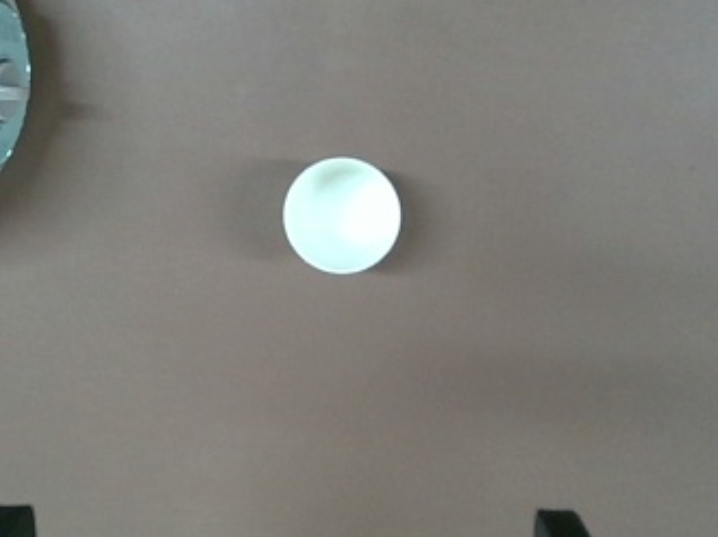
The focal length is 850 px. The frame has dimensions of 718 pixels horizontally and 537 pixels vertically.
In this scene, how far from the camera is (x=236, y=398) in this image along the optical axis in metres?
0.668

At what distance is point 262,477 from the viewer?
0.681 m

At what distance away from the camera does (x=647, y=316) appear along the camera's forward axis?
65.8cm

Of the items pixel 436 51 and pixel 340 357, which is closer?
pixel 436 51

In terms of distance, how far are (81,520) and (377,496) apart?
0.242 meters

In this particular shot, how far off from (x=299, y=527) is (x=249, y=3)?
413 millimetres

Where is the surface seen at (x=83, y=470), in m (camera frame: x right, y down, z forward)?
(-0.222, 0.163, 0.679)

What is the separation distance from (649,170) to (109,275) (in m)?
0.419

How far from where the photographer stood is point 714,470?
2.236 feet

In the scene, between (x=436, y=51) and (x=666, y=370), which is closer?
(x=436, y=51)

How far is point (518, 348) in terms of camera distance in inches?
26.06

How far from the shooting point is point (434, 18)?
0.614 m

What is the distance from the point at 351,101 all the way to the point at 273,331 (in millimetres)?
187

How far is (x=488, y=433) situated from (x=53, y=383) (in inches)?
13.65

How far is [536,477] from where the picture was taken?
682mm

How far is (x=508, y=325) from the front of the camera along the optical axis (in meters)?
0.658

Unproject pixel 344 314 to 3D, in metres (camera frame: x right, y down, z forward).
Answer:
(-0.012, 0.035, 0.656)

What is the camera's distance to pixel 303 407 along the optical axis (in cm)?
67.0

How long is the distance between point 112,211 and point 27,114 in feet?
0.317

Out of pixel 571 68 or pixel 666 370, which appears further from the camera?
pixel 666 370

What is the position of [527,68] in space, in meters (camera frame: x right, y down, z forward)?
(0.124, -0.148, 0.622)
